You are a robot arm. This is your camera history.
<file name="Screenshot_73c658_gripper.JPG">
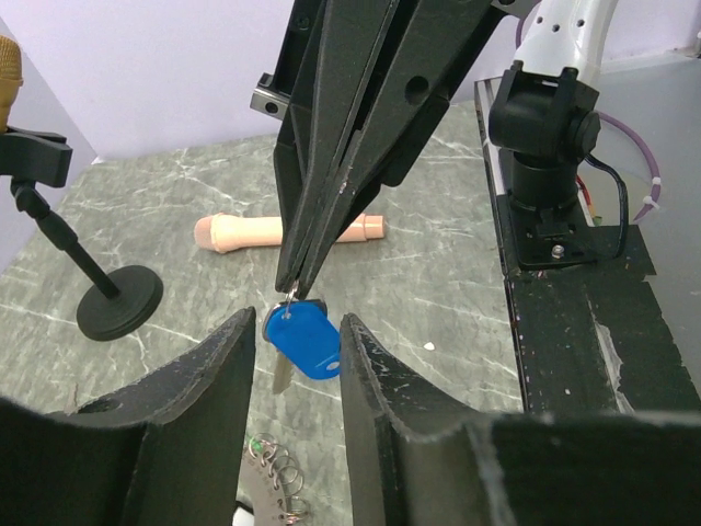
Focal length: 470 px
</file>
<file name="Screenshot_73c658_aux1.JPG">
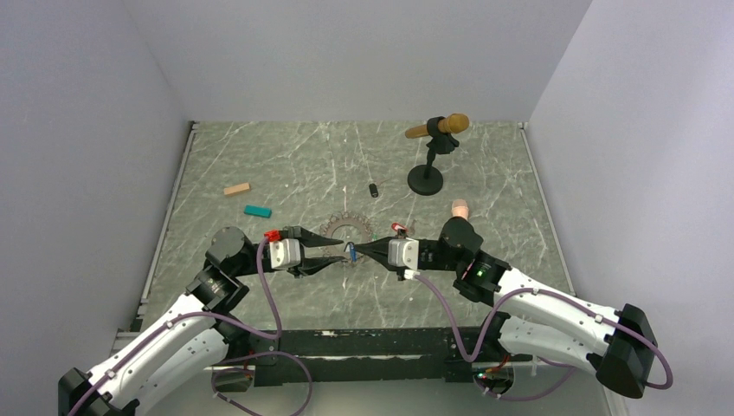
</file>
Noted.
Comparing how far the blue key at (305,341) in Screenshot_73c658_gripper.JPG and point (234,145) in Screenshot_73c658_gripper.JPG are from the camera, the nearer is the blue key at (305,341) in Screenshot_73c658_gripper.JPG.
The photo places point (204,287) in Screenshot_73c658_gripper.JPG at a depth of 56.0 centimetres.
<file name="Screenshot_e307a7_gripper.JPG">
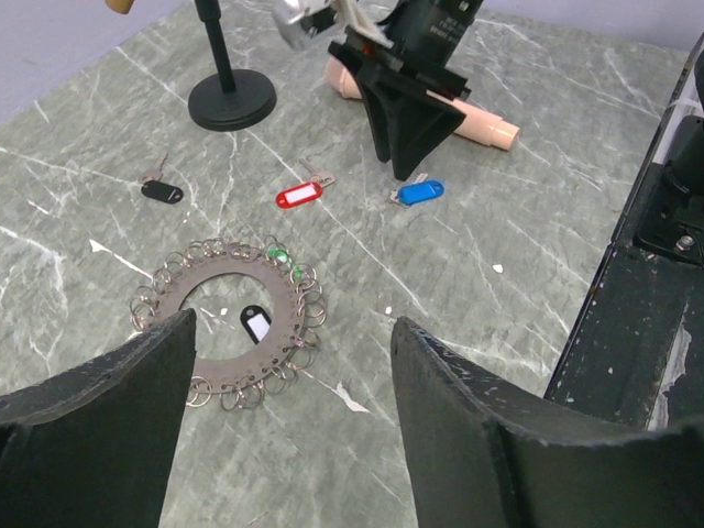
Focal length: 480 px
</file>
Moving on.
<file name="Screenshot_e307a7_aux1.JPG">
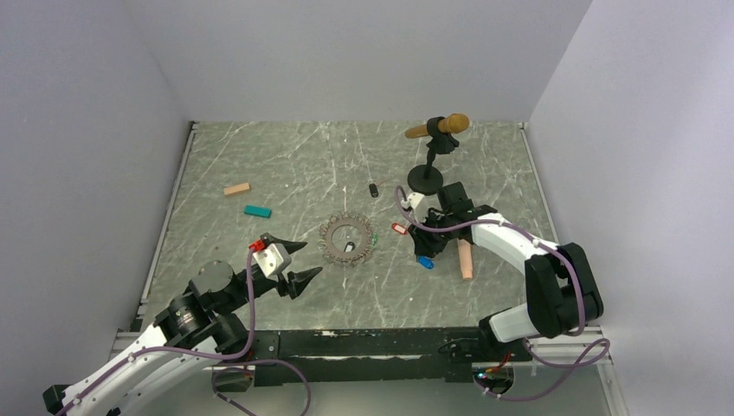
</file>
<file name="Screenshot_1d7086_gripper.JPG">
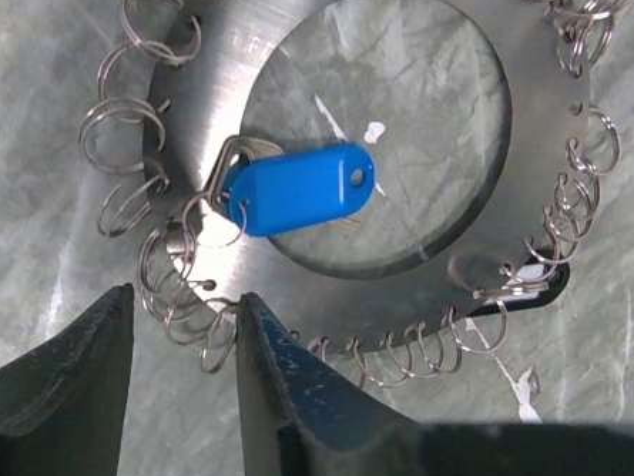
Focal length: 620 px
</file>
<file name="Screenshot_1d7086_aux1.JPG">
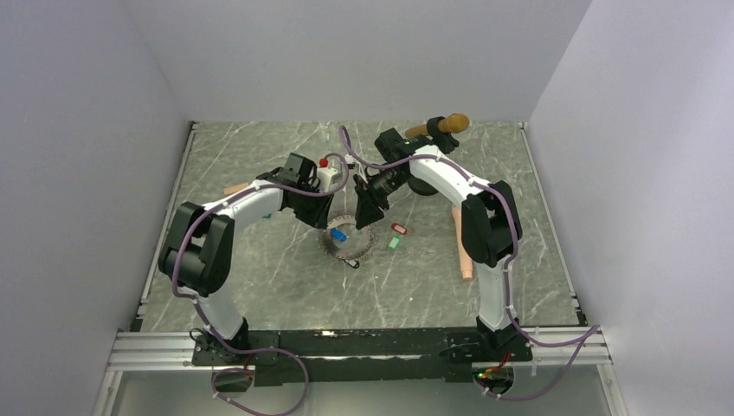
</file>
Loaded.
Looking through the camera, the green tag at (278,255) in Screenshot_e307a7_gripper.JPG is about 44.0 centimetres away.
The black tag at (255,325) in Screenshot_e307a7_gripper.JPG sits 39.4 centimetres from the camera.
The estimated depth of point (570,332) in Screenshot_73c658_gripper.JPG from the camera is 41.9 centimetres.
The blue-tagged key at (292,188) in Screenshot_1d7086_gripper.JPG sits 17.7 centimetres from the camera.
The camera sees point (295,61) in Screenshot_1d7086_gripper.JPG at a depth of 17.4 centimetres.
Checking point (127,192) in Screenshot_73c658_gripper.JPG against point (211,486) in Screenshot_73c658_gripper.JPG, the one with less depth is point (211,486) in Screenshot_73c658_gripper.JPG.
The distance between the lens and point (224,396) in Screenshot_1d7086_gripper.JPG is 20.7 centimetres.
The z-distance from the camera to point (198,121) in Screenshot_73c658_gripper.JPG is 82.3 centimetres.
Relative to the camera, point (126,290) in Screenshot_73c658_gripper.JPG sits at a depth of 56.4 centimetres.
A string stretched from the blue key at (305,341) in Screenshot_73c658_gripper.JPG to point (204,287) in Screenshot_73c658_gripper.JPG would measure 41.8 centimetres.
